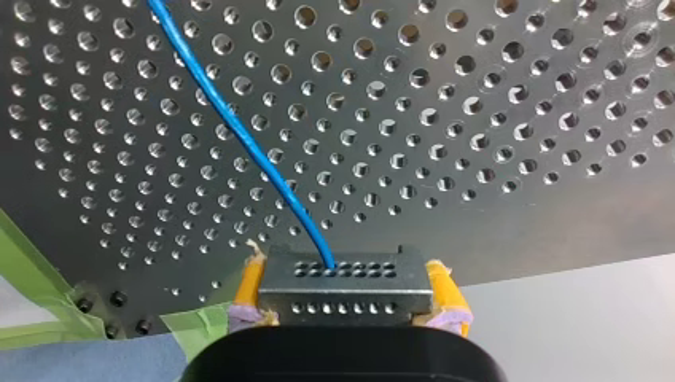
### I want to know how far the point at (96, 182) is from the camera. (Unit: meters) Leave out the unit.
0.271

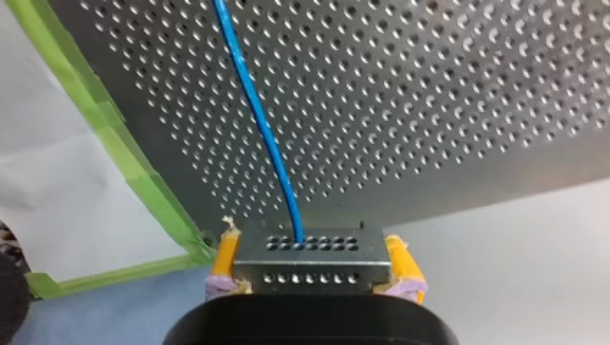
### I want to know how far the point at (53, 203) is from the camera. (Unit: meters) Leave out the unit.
0.548

